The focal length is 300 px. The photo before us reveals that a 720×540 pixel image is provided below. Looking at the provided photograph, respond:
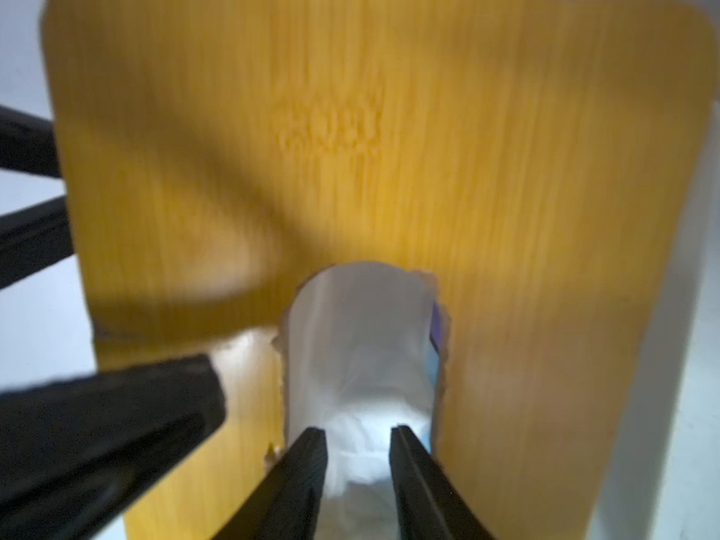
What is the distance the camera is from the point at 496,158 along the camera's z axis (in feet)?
0.25

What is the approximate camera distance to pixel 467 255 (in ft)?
0.27

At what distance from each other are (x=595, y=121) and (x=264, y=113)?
0.08 meters

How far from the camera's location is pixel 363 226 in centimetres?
7.9

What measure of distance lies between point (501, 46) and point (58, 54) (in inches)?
3.96

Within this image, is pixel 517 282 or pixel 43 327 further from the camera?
pixel 43 327

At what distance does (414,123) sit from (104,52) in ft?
0.24

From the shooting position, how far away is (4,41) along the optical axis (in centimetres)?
21.3

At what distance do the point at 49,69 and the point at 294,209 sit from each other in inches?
2.41

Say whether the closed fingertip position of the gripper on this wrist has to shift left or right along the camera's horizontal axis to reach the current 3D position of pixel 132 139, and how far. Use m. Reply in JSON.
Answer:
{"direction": "left", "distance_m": 0.051}

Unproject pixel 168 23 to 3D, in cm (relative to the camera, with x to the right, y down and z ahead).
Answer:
(-4.2, -5.0, 6.4)

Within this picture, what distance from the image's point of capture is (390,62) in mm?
71

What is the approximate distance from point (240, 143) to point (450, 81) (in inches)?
2.05

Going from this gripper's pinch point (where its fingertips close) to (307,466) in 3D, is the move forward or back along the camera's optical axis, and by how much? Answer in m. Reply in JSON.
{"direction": "back", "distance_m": 0.029}

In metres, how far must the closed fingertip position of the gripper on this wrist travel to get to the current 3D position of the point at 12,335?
0.32

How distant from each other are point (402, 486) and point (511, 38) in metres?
0.10

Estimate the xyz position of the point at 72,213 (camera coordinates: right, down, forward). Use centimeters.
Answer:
(-7.1, -1.3, 7.2)

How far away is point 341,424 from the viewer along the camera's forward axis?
0.286ft

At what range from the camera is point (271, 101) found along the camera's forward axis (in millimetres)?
71

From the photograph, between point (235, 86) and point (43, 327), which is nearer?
point (235, 86)

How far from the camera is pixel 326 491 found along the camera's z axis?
0.221ft

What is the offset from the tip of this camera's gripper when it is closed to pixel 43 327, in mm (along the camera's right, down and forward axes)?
(-251, -6, 138)

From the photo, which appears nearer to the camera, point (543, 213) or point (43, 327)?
point (543, 213)

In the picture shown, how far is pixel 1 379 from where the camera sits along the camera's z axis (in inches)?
9.74

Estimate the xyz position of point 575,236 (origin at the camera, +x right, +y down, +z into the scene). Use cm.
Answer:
(5.6, -0.8, 8.2)
